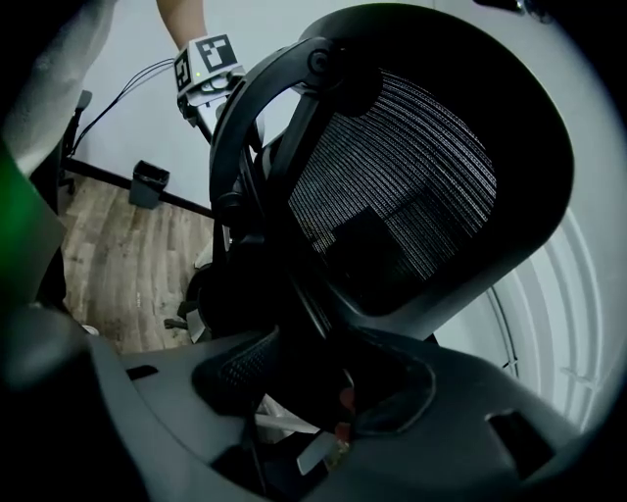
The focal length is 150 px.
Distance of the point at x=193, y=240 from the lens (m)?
1.073 meters.

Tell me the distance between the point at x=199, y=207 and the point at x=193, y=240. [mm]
368 millimeters.

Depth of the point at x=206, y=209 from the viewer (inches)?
49.6 inches.

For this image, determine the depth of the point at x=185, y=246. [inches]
38.7 inches.

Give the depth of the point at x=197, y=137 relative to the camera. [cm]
73.3 centimeters.

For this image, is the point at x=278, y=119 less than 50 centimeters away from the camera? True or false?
False.

